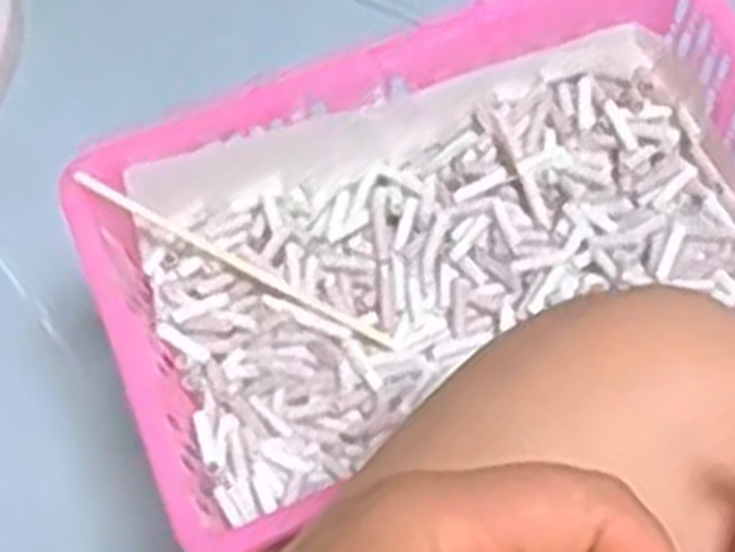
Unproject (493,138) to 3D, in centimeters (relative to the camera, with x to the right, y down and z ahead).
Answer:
(6.4, -7.0, 67.8)

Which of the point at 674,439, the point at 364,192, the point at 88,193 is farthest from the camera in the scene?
the point at 364,192

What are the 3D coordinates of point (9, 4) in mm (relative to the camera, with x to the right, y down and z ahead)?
(-280, -212, 1067)

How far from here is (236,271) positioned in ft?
2.155

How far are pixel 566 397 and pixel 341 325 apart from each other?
0.869 feet

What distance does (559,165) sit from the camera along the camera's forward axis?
26.55 inches

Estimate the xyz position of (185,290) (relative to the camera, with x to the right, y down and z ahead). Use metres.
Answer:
(-0.088, 0.007, 0.652)

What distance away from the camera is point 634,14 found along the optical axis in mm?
660

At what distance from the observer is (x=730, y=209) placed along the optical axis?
2.135 feet

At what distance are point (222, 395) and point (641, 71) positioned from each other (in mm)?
275

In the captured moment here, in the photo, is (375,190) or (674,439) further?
(375,190)

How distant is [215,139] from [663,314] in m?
0.291

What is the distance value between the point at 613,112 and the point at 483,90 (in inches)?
2.70

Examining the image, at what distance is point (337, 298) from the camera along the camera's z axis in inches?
26.26

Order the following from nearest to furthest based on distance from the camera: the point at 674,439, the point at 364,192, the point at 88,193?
the point at 674,439 < the point at 88,193 < the point at 364,192

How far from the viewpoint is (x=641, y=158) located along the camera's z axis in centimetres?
67.4

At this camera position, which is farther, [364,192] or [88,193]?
[364,192]

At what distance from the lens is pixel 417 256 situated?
0.670 m

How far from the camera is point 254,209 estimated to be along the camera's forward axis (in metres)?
0.672

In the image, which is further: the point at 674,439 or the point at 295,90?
the point at 295,90

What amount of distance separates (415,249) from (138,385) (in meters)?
0.165

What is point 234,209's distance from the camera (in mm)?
672

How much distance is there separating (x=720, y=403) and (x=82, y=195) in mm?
333
